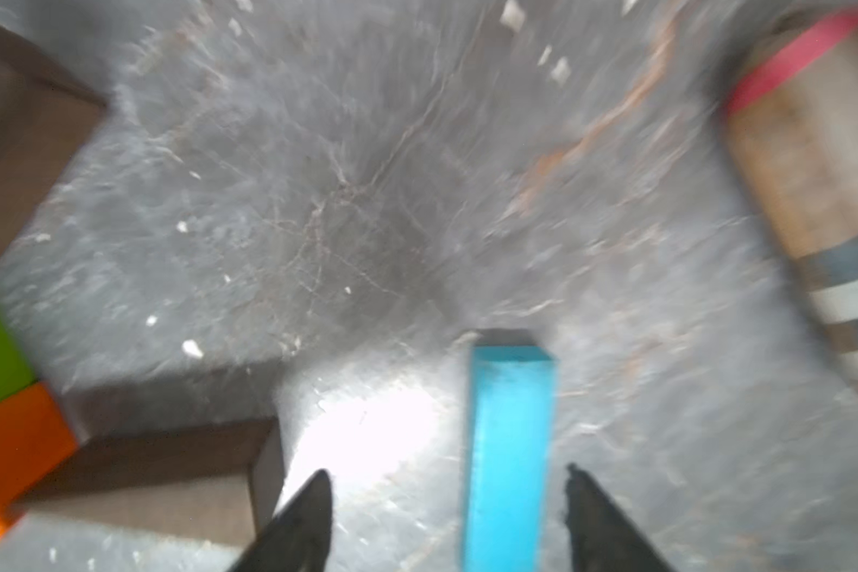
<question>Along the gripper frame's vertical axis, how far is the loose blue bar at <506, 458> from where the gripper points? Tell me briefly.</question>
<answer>You'd move 1.2 inches down.</answer>
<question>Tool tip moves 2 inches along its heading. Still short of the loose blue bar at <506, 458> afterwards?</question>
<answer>Nope</answer>
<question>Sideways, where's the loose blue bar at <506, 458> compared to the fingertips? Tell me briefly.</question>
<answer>It's 0.7 inches right.</answer>
